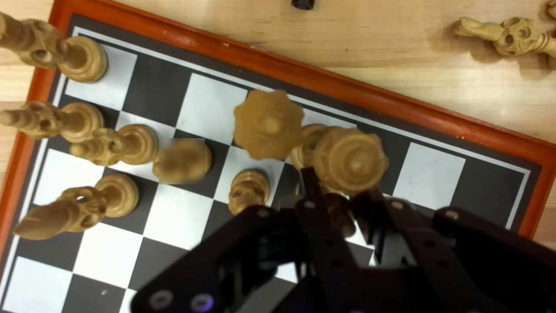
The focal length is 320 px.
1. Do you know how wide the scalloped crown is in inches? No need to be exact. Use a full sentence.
In reality, the scalloped crown is 1 inch wide.
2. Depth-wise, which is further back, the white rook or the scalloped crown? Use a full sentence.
Seen from the camera, of the white rook and the scalloped crown the further one is the white rook.
